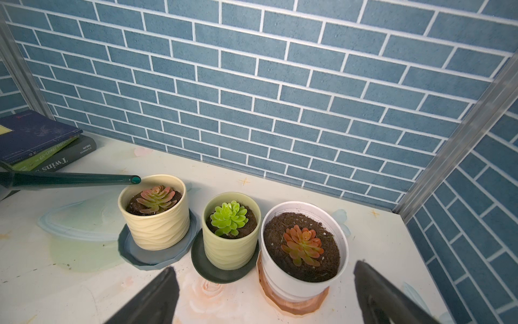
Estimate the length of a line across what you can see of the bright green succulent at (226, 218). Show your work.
Real span ≈ 6.0 cm
Edges: (211, 221), (245, 216)
Apparent span = √((245 − 211)² + (221 − 216)²) = 34 px
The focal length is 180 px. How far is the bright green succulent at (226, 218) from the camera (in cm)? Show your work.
Distance = focal length × real span / apparent span = 180 × 6.0 / 34 = 31.8 cm
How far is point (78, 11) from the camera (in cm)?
44.0
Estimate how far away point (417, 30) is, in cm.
34.2
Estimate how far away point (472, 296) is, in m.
0.345
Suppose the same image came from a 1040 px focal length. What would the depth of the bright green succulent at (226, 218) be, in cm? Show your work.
Distance = focal length × real span / apparent span = 1040 × 6.0 / 34 = 183.5 cm
